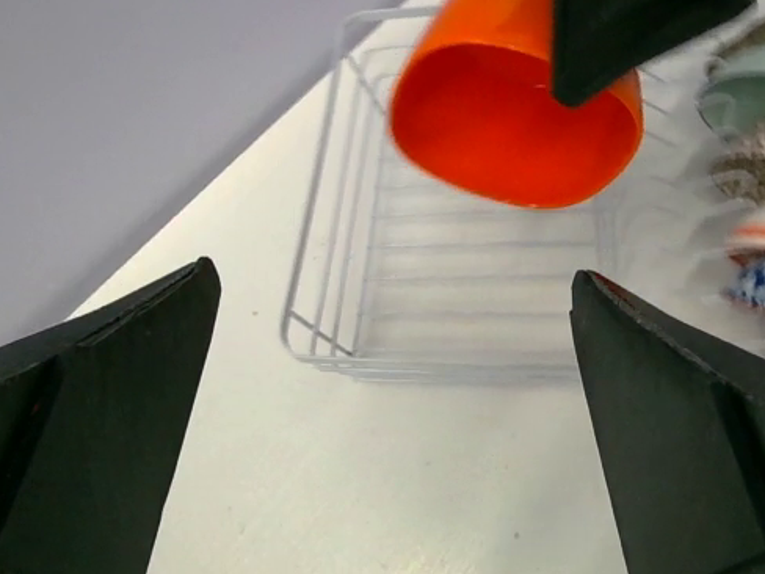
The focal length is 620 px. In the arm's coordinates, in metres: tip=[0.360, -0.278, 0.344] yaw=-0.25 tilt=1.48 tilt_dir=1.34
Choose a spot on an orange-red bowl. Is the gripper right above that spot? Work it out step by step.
Orange-red bowl: at (511, 88)
Going straight down, the gripper lands at: (499, 501)
Gap right in the picture: about 0.034 m
Gap up in the picture: about 0.160 m
Picture right, in the arm's axes = (cos(yaw), sin(yaw)) = (cos(-0.25), sin(-0.25)) = (0.969, -0.247)
Picture up, in the arm's axes = (-sin(yaw), cos(yaw)) = (0.247, 0.969)
Move = gap right * picture right + gap up * picture up = 0.034 * (0.969, -0.247) + 0.160 * (0.247, 0.969) = (0.072, 0.147) m
Goal = tip + move = (0.360, -0.278) + (0.072, 0.147) = (0.432, -0.131) m
Length of the move = sqrt(0.072^2 + 0.147^2) = 0.164 m
Lined up (within 0.02 m)? 0.164 >= 0.02, so no
